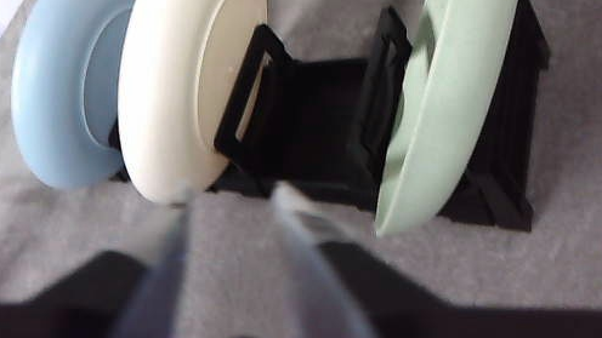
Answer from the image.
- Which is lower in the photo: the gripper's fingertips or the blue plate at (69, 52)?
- the gripper's fingertips
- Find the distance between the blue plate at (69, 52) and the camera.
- about 38.3 centimeters
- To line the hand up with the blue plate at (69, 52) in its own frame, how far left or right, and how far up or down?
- 11.4 centimeters to the left, then 3.9 centimeters down
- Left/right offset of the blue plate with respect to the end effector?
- 11.4 centimeters to the left
